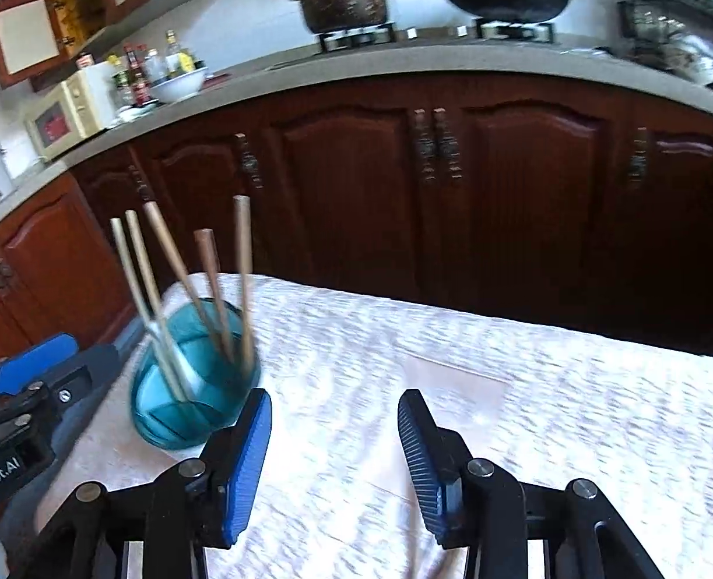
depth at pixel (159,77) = 945 mm.
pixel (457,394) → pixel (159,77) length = 1294 mm.
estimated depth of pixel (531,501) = 68 mm.
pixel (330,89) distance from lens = 613 mm.
